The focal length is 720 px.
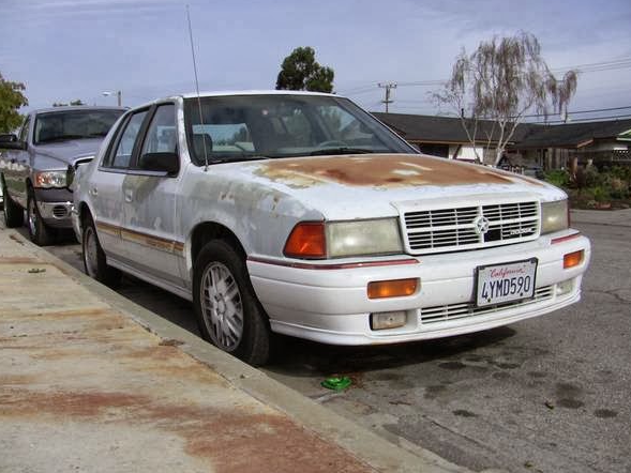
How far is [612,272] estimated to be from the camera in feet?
22.6

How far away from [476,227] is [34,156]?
6906 millimetres

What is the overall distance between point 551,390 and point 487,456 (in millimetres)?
906

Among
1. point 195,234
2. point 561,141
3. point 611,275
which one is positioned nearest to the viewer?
point 195,234

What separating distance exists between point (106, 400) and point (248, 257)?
104 centimetres

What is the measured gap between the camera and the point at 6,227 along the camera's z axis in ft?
37.5

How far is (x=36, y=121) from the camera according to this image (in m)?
9.66

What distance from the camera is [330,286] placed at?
3313 mm

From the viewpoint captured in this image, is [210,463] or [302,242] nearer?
[210,463]

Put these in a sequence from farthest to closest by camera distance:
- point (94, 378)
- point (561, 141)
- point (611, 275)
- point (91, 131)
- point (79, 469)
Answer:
point (561, 141) > point (91, 131) > point (611, 275) > point (94, 378) > point (79, 469)

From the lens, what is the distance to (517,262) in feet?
12.0

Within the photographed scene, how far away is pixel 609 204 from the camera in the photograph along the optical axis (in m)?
17.1

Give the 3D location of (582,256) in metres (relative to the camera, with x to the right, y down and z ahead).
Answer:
(1.54, 0.11, 4.14)

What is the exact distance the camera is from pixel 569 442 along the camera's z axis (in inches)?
117

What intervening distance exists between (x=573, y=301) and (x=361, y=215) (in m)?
1.58

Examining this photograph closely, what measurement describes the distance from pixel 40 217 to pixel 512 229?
6.61m

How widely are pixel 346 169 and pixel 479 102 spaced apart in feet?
110

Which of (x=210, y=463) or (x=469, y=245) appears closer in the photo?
(x=210, y=463)

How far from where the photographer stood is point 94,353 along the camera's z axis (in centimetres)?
373

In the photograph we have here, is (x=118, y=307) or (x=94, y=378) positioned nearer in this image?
(x=94, y=378)

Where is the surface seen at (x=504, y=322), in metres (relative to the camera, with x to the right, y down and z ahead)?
(0.99, 0.45, 3.74)

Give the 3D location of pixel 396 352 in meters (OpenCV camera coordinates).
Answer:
(0.48, 0.69, 4.26)

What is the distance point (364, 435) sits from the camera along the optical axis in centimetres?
271
